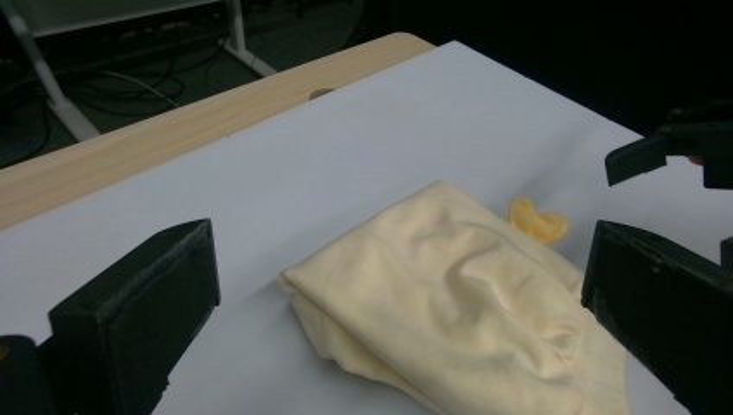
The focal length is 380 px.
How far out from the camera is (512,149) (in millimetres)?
420

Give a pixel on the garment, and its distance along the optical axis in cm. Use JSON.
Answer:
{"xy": [450, 303], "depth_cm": 23.2}

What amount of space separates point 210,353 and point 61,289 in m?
0.114

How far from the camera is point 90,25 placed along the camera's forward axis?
130.8 centimetres

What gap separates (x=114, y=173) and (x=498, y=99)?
444mm

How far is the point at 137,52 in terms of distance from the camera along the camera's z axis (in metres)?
1.652

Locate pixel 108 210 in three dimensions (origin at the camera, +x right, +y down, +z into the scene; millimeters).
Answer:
(-206, 2, 296)

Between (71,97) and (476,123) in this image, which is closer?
(476,123)

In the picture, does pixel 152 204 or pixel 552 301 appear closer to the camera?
pixel 552 301

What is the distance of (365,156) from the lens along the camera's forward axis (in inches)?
14.93

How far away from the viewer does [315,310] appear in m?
0.232

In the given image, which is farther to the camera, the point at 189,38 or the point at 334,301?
the point at 189,38

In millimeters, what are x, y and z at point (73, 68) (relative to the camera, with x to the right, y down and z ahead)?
(-1199, -570, 1521)

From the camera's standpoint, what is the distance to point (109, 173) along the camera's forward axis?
347mm

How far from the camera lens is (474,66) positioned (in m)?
0.538

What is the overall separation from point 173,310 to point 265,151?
1.019ft

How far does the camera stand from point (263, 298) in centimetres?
26.6

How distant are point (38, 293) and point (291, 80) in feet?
1.161
